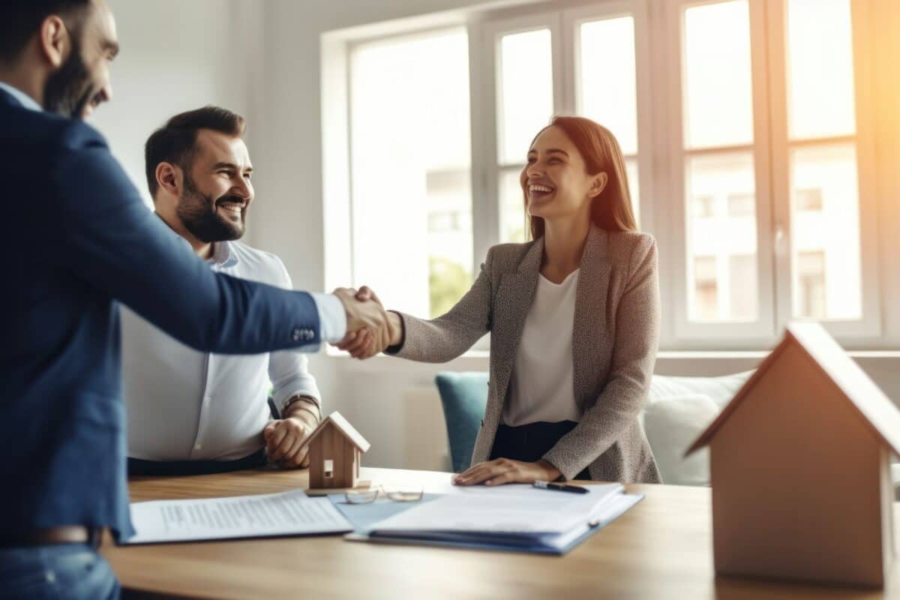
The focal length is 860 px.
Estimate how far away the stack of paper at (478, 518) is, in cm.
117.6
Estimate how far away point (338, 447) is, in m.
1.51
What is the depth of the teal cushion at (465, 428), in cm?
309.4
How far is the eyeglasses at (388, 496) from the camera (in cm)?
141.1
